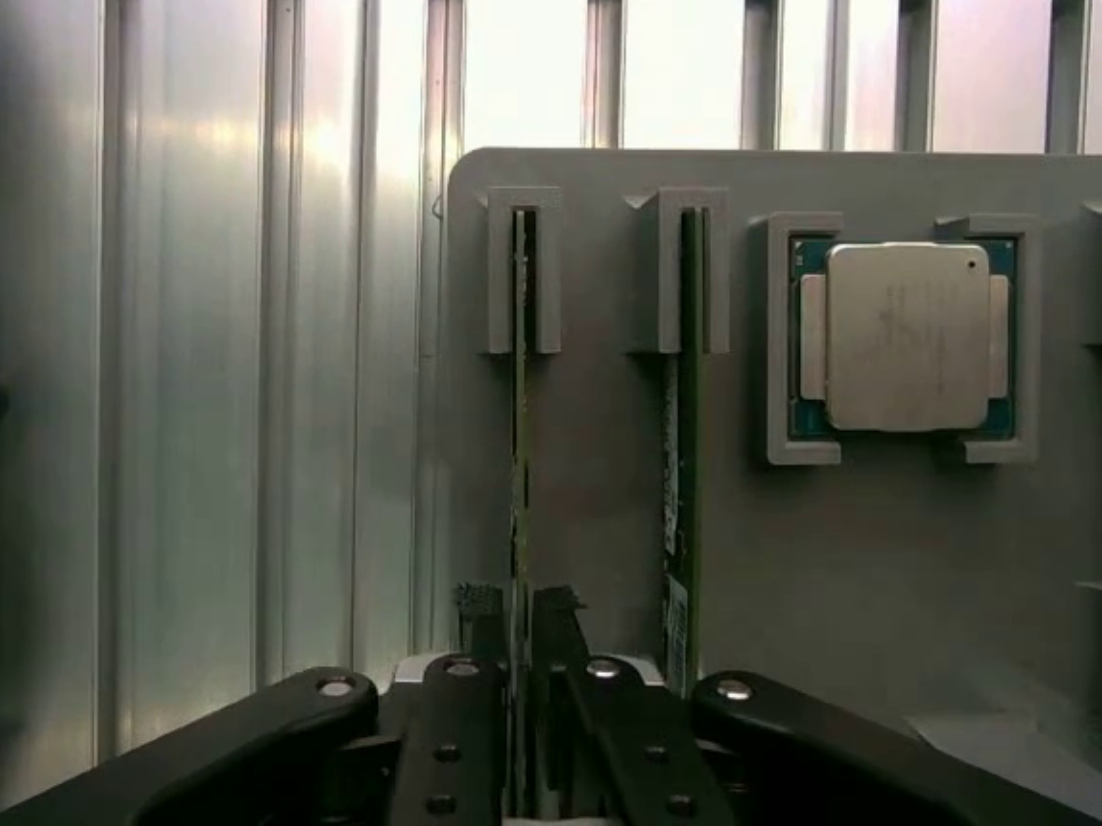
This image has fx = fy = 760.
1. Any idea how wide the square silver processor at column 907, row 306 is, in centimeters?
3.8 centimeters.
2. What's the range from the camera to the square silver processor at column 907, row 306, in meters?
0.171 meters.
